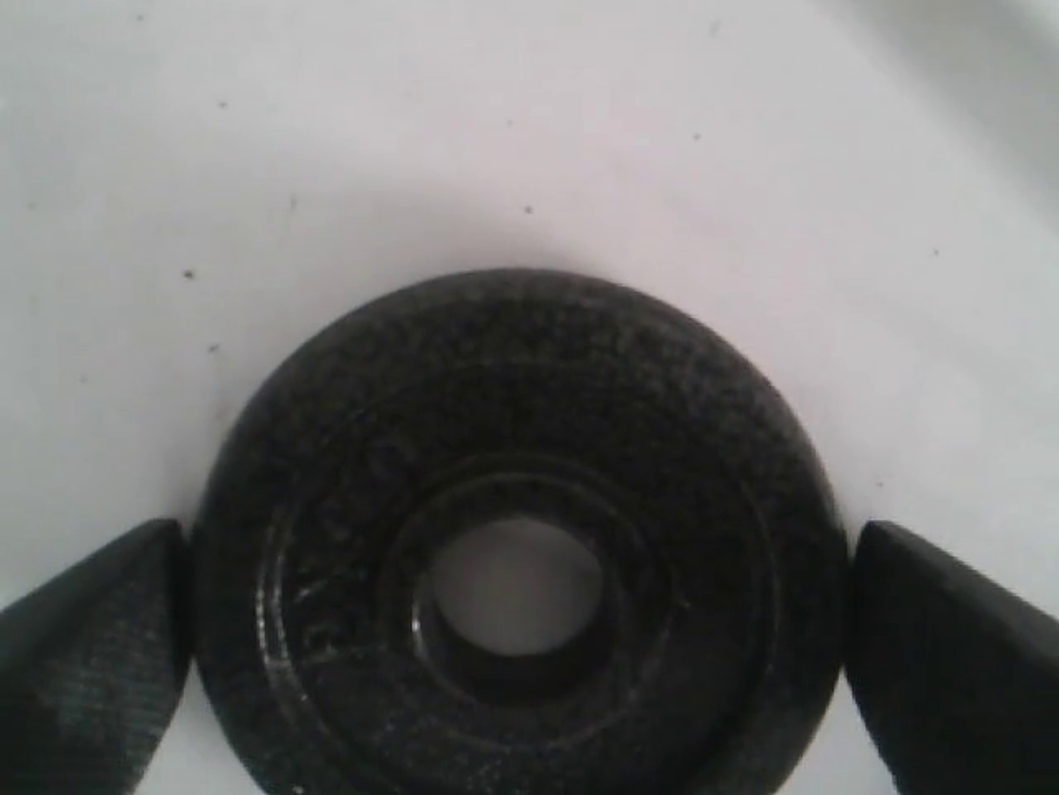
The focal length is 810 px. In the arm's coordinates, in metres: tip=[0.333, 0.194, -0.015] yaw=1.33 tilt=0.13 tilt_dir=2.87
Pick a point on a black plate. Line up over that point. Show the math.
Black plate: pixel (515, 416)
Spot straight below the gripper: (524, 580)
Gap right in the image ≈ -0.002 m
Gap up in the image ≈ 0.029 m
Image right, in the arm's axes = (cos(yaw), sin(yaw)) = (cos(1.33), sin(1.33)) = (0.238, 0.971)
Image up, in the arm's axes = (-sin(yaw), cos(yaw)) = (-0.971, 0.238)
Move = gap right × image right + gap up × image up = -0.002 × (0.238, 0.971) + 0.029 × (-0.971, 0.238) = (-0.029, 0.005) m
Target = tip + move = (0.333, 0.194) + (-0.029, 0.005) = (0.304, 0.199) m
Distance to move = √((-0.029)² + 0.005²) = 0.029 m
Lined up before moving (within 0.02 m)? 0.029 ≥ 0.02, so no
